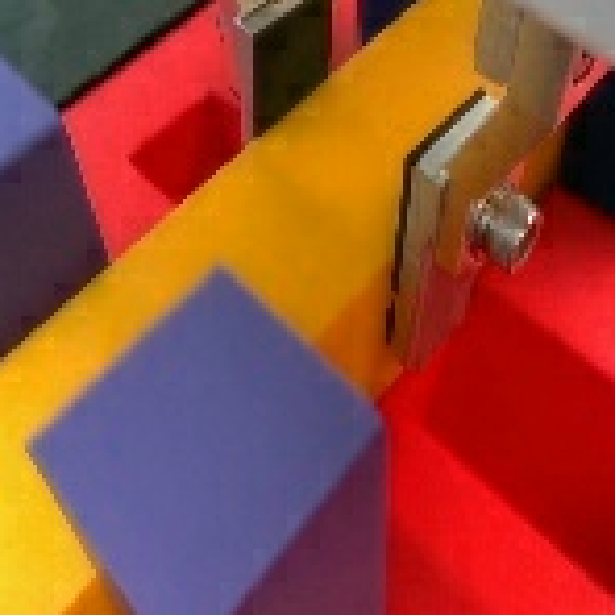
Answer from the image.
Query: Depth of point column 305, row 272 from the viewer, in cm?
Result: About 11.9 cm.
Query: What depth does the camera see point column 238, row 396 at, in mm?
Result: About 75 mm.
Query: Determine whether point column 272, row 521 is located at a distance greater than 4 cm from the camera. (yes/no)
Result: Yes.
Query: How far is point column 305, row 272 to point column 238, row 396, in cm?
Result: About 4.6 cm.
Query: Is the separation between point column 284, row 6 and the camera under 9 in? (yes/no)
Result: Yes.
